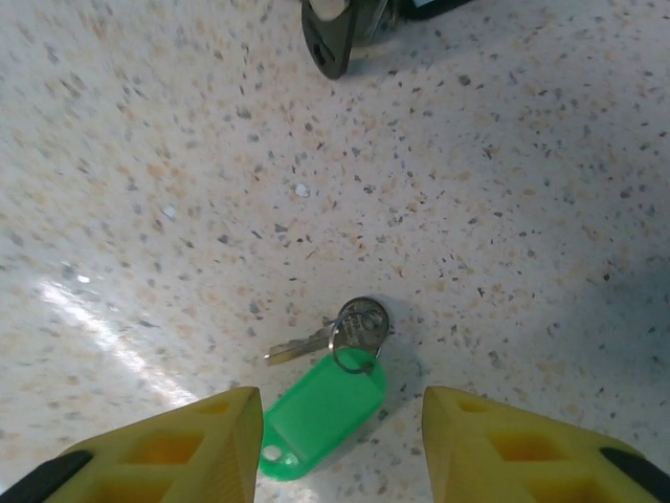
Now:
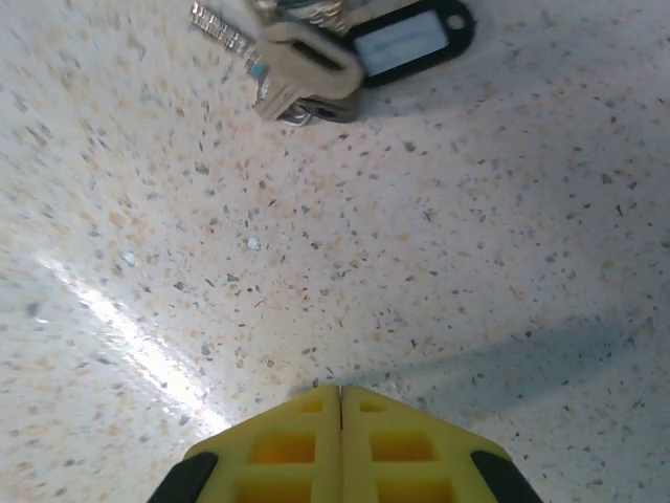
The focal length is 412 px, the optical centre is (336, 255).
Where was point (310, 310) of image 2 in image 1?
[366, 260]
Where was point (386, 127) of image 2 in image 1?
[438, 60]
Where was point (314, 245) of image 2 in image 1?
[367, 189]
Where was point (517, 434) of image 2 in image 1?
[601, 389]
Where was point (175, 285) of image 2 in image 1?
[219, 239]
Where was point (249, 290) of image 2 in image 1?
[299, 241]
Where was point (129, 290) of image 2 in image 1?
[170, 247]
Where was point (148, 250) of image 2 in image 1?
[189, 203]
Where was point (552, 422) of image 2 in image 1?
[639, 375]
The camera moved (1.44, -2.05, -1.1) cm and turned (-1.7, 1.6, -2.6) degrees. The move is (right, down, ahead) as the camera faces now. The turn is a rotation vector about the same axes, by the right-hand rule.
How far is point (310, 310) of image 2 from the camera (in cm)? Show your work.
In image 1: (366, 260)
Lens distortion: small
With the camera's turn undone = (366, 260) rotated by (1.7, -1.6, 2.6) degrees = (354, 249)
Parallax in y = 249 − 310 = -61 px
Pixels from centre = 249 − 255 = -6 px
Depth = (focal length × move down − pixels from centre × move ahead) / parallax = (412 × (-2.05) − (-6) × (-1.1)) / (-61) = (-844.6 − 6.6) / (-61) = -851.2 / (-61) = 14.0 cm
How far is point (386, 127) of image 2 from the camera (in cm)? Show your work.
In image 1: (438, 60)
Lens distortion: small
With the camera's turn undone = (438, 60) rotated by (1.7, -1.6, 2.6) degrees = (436, 51)
Parallax in y = 51 − 127 = -76 px
Pixels from centre = 51 − 255 = -204 px
Depth = (focal length × move down − pixels from centre × move ahead) / parallax = (412 × (-2.05) − (-204) × (-1.1)) / (-76) = (-844.6 − 224.4) / (-76) = -1069 / (-76) = 14.1 cm
